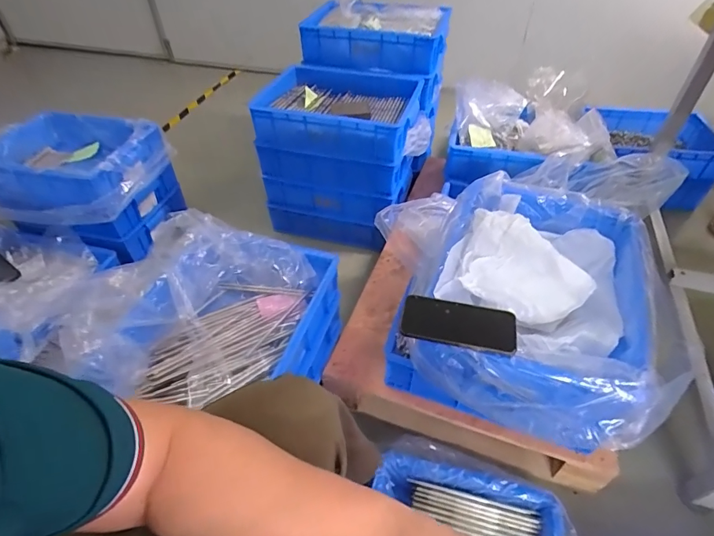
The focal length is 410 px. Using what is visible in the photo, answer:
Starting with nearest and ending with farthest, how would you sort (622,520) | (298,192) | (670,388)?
(670,388) < (622,520) < (298,192)

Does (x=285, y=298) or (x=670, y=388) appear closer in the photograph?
(x=670, y=388)

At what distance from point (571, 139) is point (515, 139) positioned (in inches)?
5.73

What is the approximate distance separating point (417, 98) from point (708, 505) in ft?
3.450

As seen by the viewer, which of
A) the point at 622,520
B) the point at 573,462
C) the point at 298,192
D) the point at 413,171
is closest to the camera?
the point at 573,462

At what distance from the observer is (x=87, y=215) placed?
112.9 centimetres

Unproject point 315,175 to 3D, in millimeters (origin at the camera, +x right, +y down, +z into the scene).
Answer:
(-115, -258, 1153)

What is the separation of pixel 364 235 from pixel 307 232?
0.191 meters

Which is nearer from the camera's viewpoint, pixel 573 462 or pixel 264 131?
pixel 573 462

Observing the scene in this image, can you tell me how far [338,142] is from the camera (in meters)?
1.050

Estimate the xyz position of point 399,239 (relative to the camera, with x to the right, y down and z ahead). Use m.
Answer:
(0.111, -0.075, 1.086)

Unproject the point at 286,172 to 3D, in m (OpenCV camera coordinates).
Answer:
(-0.199, -0.270, 1.175)

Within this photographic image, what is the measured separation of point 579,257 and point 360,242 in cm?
63.1

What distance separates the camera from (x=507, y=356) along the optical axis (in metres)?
0.569

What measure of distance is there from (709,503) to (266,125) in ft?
4.022

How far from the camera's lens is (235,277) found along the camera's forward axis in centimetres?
76.9

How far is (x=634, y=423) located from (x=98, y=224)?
1279mm

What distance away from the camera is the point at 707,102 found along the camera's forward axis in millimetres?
1493

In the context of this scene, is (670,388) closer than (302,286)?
Yes

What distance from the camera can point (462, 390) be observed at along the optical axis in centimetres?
63.0

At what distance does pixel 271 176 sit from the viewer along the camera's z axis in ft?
3.900

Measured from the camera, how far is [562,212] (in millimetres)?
793

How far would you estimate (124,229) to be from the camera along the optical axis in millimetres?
1197
